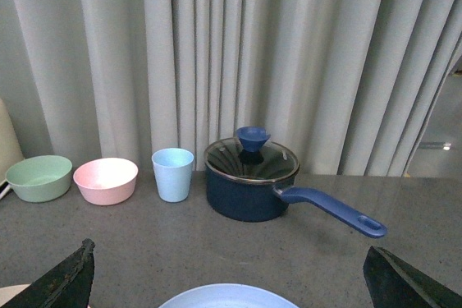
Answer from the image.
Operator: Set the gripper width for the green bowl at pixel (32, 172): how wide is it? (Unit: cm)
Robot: about 11.4 centimetres
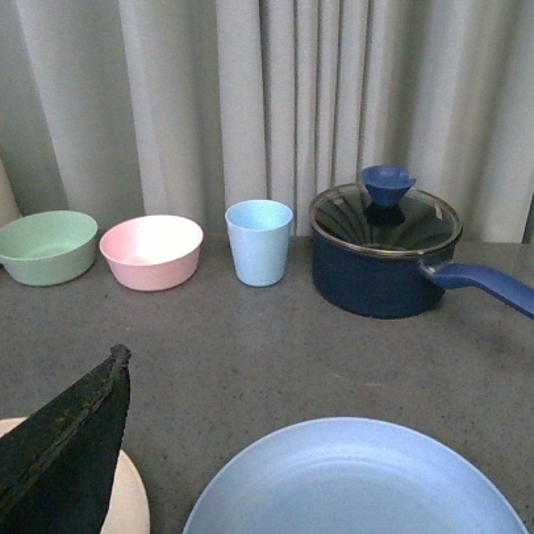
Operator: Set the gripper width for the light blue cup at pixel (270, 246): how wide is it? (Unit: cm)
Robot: about 6.4 centimetres
